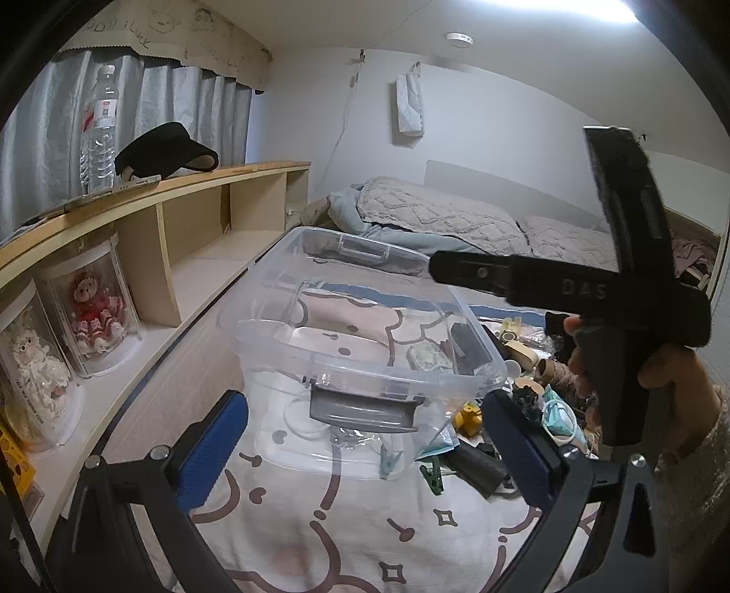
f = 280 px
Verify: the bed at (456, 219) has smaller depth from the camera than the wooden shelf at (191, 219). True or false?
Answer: false
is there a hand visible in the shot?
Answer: yes, on the right side
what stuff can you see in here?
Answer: there's a clear plastic bin, a bed with pillows, a wooden shelf with dolls in clear containers, a water bottle, a black visor, curtains, a pile of small items and a hand holding a black gripper device.
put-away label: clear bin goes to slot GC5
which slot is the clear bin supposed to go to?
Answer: slot GC5
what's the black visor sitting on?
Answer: on top of the wooden shelf
